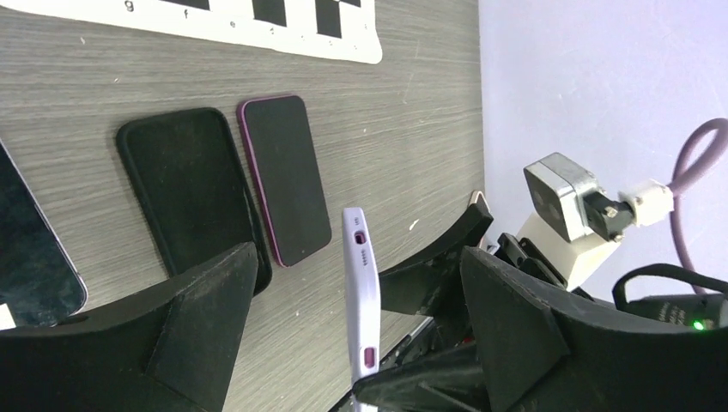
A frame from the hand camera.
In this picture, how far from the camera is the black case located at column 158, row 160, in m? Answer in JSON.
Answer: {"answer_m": 0.246}
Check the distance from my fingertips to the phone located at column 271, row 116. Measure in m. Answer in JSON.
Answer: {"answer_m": 0.205}
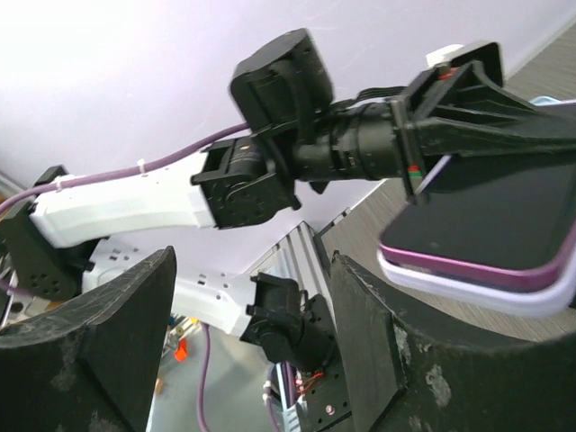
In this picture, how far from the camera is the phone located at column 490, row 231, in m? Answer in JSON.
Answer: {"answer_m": 0.159}
